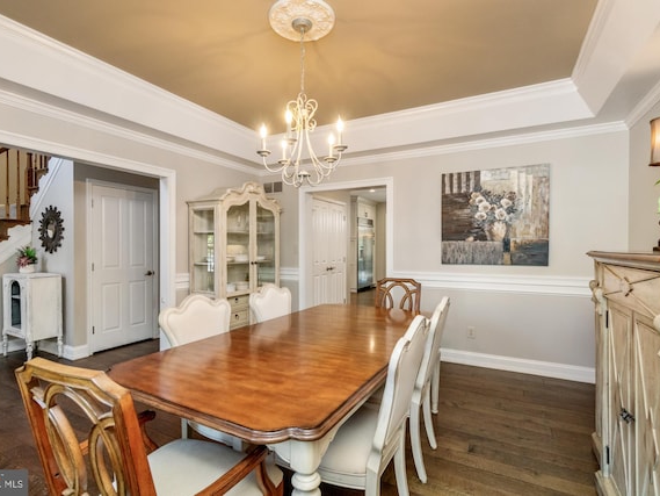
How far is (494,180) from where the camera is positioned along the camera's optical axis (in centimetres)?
352

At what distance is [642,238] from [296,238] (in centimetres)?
343

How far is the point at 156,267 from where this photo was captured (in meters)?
4.67

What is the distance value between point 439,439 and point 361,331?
90 centimetres

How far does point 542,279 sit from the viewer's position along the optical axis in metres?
3.38

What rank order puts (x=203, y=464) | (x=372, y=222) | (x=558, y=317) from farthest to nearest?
(x=372, y=222)
(x=558, y=317)
(x=203, y=464)

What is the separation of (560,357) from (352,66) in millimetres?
3218

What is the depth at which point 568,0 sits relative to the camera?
6.50ft

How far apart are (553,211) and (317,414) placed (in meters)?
3.19

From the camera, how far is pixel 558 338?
3345 millimetres

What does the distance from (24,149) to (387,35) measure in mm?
2723

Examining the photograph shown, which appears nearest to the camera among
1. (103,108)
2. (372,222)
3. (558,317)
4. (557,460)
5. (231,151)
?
(557,460)

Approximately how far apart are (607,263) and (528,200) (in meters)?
1.78

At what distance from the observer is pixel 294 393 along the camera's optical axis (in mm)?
1282

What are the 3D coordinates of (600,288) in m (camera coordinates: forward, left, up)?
(1.90, -1.44, -0.22)

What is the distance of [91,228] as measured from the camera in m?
3.91

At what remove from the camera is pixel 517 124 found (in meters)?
3.21

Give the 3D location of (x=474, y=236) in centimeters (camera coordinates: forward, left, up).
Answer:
(361, -149, 12)

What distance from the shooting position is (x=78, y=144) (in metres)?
2.71

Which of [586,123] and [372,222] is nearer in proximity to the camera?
[586,123]

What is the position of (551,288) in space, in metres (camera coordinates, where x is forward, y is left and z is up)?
(3.35, -2.10, -0.39)

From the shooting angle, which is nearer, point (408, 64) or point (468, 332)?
point (408, 64)
